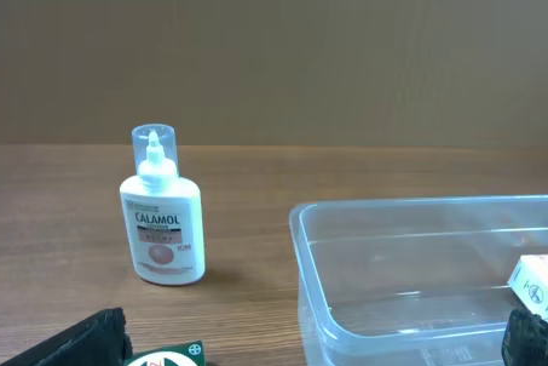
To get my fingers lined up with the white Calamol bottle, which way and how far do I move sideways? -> Left by 118 millimetres.
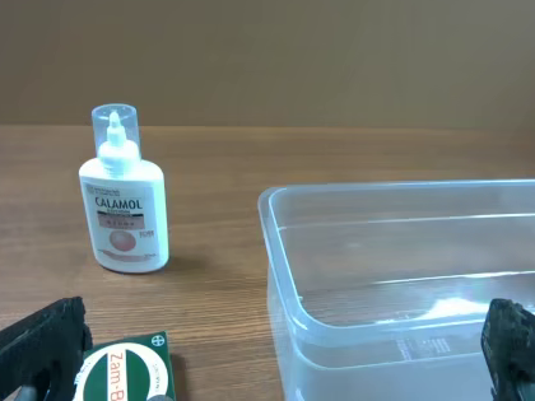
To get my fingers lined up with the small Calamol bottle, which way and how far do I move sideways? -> Left by 118 millimetres.
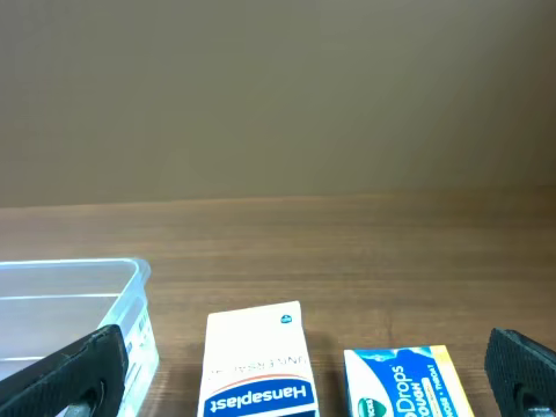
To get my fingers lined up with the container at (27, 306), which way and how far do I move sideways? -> Left by 246 millimetres.
